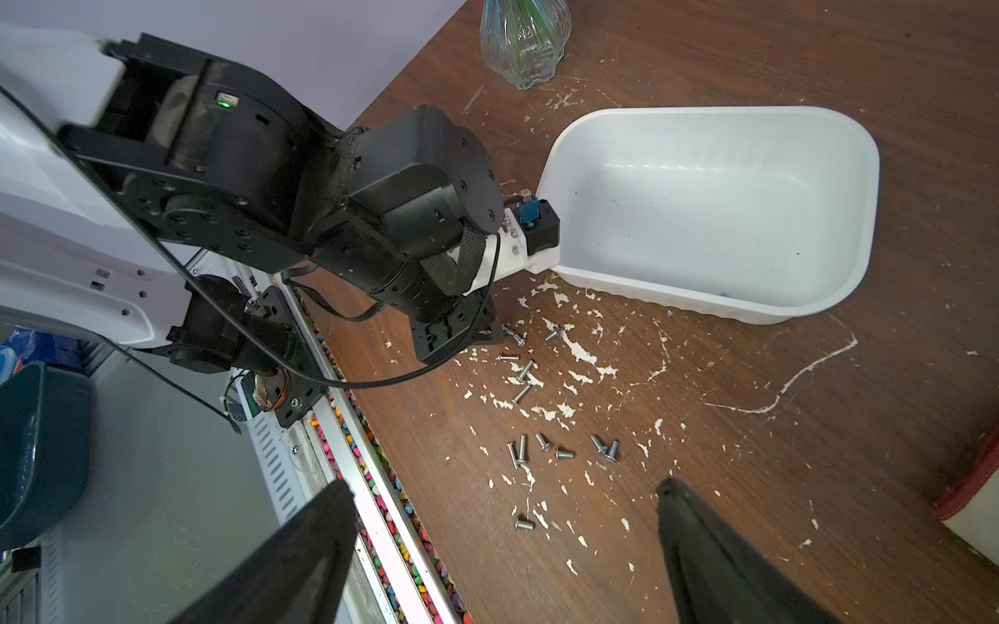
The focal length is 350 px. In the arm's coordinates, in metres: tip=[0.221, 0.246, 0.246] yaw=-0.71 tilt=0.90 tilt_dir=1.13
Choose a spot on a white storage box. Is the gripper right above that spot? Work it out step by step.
White storage box: at (713, 206)
Where the gripper would land: (592, 472)
Offset right in the picture ≈ 0.134 m
Offset up in the picture ≈ 0.221 m
Picture right, in the arm's axes = (cos(yaw), sin(yaw)) = (cos(-0.71), sin(-0.71)) = (0.758, -0.652)
Picture up, in the arm's axes = (-sin(yaw), cos(yaw)) = (0.652, 0.758)
Move = offset right × picture right + offset up × picture up = 0.134 × (0.758, -0.652) + 0.221 × (0.652, 0.758) = (0.246, 0.080) m
New position = tip + move = (0.221, 0.246) + (0.246, 0.080) = (0.467, 0.326) m
Length of the move = √(0.246² + 0.080²) = 0.259 m
Lined up (within 0.02 m)? 0.259 ≥ 0.02, so no
